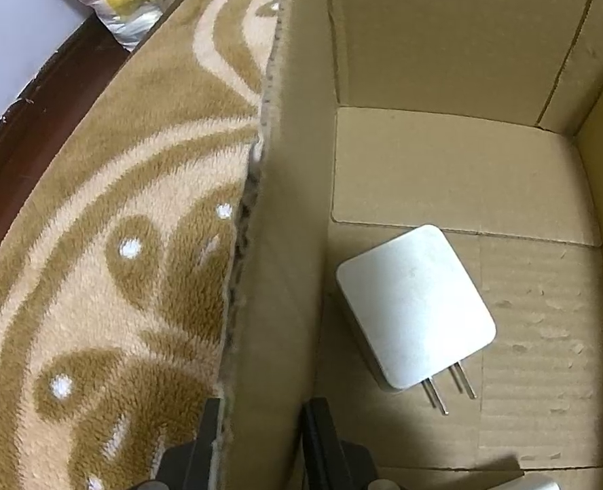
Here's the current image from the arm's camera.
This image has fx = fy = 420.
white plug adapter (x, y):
[416, 315]
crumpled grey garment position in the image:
Not in frame
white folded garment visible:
No
